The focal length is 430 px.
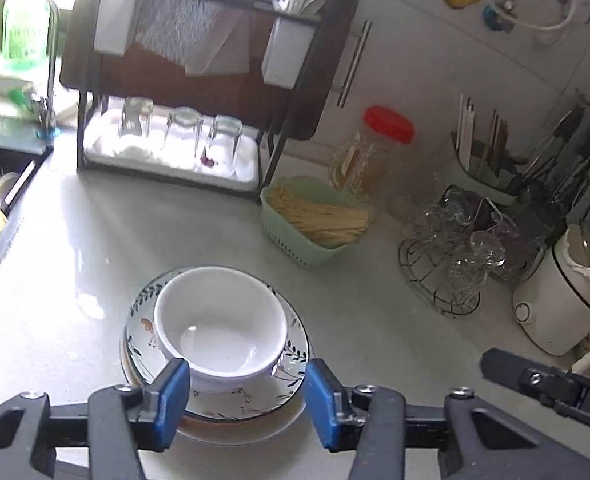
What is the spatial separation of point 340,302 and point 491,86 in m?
0.51

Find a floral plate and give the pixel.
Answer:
[289, 362]

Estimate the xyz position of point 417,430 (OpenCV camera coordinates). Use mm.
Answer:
(31, 45, 95)

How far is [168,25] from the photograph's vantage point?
483mm

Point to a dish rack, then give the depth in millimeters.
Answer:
(186, 138), 642 millimeters

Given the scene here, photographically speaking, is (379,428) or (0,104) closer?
(379,428)

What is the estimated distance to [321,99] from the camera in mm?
674

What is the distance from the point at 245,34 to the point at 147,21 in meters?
0.13

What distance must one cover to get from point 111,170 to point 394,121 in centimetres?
46.3

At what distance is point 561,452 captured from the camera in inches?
2.51

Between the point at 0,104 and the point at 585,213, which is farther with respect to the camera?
the point at 585,213

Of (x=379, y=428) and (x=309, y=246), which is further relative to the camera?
(x=309, y=246)

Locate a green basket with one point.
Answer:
(312, 229)

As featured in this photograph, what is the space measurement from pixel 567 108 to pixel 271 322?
0.78 meters

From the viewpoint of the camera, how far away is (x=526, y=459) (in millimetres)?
63

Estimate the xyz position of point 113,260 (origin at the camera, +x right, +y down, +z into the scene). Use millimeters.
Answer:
(-222, 23, 497)

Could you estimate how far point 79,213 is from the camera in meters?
0.53

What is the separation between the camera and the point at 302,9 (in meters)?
0.49

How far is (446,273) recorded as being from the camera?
0.62 meters

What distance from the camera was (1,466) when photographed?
0.05m
